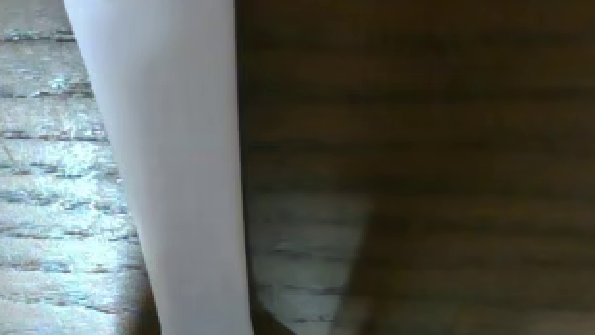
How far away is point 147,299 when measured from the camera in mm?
84

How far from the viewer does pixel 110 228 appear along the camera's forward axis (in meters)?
0.08

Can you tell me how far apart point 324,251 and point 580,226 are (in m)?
0.03

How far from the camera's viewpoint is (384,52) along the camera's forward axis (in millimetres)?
68

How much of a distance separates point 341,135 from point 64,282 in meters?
0.04

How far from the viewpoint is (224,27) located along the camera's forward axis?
0.07 meters

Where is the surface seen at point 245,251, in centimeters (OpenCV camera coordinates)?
(-0.7, 1.1, 8.0)

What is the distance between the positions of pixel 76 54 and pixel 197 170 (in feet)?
0.06

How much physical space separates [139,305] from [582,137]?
5.8 centimetres

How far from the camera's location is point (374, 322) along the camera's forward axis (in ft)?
0.28

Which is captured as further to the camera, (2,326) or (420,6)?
(2,326)

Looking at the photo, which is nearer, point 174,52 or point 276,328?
point 174,52

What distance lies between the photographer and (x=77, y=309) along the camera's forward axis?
0.09 metres

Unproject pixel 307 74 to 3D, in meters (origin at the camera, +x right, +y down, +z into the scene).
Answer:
(0.001, -0.010, 0.069)

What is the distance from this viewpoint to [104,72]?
0.07 metres

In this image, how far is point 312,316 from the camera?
84 millimetres

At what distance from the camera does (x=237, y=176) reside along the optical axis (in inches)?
2.88

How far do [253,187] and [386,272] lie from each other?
0.80 inches

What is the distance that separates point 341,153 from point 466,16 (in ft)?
0.06

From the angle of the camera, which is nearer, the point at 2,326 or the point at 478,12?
the point at 478,12

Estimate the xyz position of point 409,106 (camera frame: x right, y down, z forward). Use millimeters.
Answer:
(12, -6, 70)
